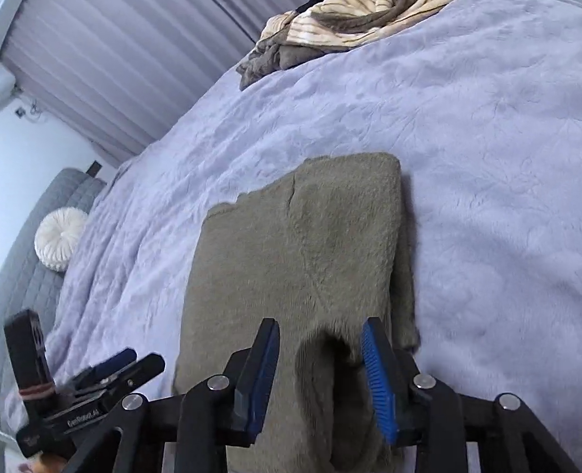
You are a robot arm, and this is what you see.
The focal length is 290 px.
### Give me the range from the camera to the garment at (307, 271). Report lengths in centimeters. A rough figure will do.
20 cm or so.

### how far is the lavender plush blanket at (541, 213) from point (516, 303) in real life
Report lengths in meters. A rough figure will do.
Looks like 0.06 m.

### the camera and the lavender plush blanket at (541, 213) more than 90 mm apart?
yes

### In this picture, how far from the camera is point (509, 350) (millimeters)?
Approximately 105 mm.

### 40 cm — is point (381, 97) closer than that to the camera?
yes

